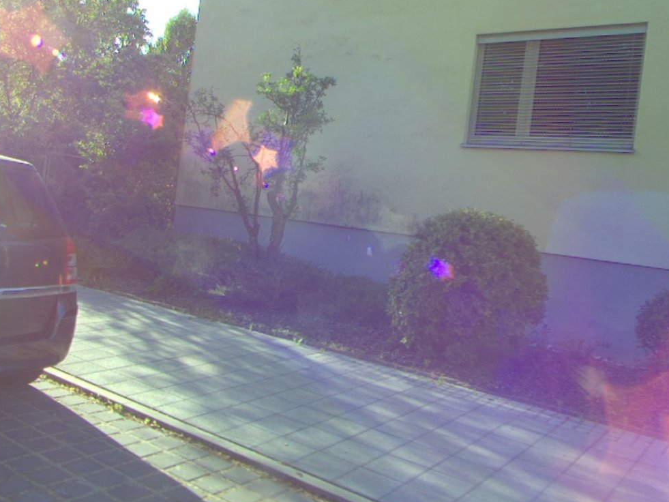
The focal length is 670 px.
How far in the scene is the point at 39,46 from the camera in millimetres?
11563

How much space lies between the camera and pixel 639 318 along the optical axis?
7954mm

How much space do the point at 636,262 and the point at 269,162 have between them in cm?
495

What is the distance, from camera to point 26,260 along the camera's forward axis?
401 cm

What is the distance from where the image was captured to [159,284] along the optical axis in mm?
8910

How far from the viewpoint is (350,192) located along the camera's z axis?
1044 cm

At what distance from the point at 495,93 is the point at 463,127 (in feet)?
5.31

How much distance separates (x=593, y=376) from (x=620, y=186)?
243 cm

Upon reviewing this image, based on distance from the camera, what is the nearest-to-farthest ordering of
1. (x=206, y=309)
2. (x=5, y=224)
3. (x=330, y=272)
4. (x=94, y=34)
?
(x=5, y=224) → (x=206, y=309) → (x=330, y=272) → (x=94, y=34)

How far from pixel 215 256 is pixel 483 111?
176 inches

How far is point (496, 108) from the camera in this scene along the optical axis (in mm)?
9130

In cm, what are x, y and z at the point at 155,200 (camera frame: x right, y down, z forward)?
(-317, -86, 1183)

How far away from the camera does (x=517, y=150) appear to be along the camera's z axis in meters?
8.84

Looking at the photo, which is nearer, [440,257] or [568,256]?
[440,257]

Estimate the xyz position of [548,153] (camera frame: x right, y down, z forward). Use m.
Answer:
(2.73, -1.21, 8.60)

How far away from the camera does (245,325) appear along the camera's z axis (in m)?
7.41

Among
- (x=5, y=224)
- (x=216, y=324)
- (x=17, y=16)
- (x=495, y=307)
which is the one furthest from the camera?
(x=17, y=16)

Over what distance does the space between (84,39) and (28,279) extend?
8.77 metres

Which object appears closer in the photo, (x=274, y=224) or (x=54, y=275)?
(x=54, y=275)

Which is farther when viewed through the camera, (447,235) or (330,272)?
(330,272)

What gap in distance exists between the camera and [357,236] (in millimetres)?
10330

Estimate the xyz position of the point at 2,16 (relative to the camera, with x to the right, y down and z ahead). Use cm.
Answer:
(-552, -376, 1093)

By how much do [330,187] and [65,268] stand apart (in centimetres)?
671
